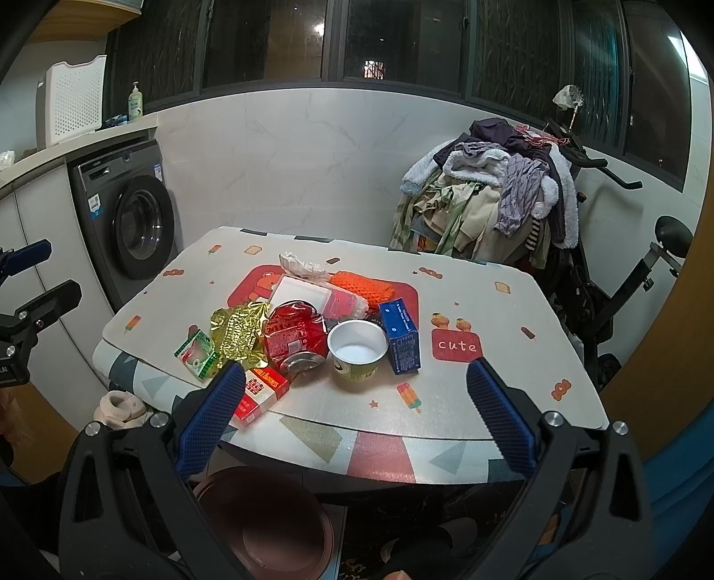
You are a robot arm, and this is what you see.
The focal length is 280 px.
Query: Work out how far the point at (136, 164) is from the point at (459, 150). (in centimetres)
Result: 138.8 cm
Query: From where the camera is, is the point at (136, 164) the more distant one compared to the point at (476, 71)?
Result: No
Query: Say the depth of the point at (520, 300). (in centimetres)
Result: 57.5 cm
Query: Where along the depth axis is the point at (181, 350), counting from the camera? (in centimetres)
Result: 39.8 cm
